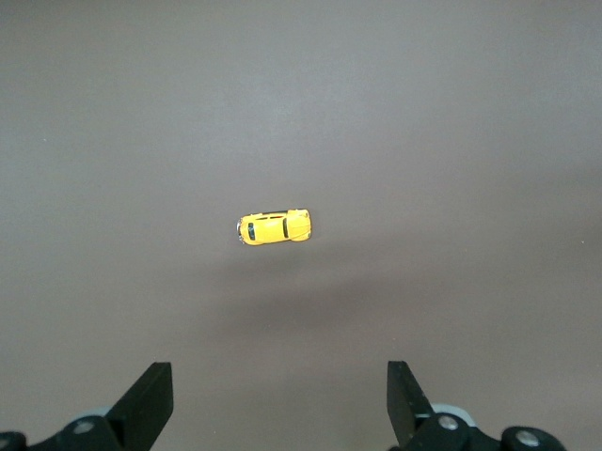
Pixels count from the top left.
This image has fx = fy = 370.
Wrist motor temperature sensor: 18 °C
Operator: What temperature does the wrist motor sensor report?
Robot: The wrist motor sensor reports 18 °C.
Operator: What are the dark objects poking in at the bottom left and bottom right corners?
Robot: Gripper fingers
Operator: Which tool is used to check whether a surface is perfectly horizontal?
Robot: A spirit level is used to check whether a surface is horizontal.
Operator: In this picture, how far from the camera is the surface at column 449, row 427? A rough figure will do.
Robot: 10 centimetres
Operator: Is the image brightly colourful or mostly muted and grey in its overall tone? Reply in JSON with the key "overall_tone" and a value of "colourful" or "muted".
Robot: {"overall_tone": "muted"}
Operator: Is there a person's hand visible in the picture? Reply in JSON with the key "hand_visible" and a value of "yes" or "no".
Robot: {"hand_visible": "no"}
Operator: Distance of the yellow beetle car @ column 273, row 226 from the lens? A rough figure will do.
Robot: 53 centimetres
